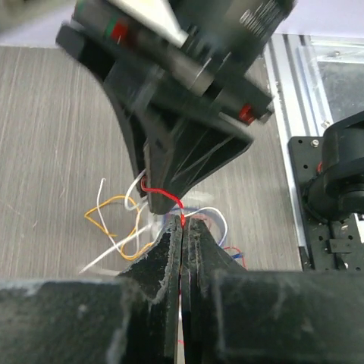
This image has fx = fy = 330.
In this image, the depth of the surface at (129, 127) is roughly 18.3 centimeters.
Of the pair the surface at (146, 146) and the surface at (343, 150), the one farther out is the surface at (343, 150).
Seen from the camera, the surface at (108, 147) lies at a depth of 44.4 centimeters.
